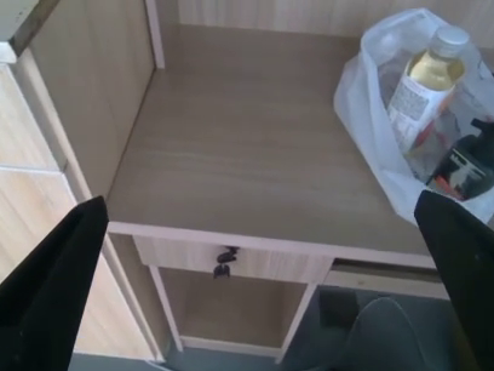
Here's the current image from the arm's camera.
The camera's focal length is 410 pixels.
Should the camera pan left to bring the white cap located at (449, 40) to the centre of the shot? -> no
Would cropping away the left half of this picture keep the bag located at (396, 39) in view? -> yes
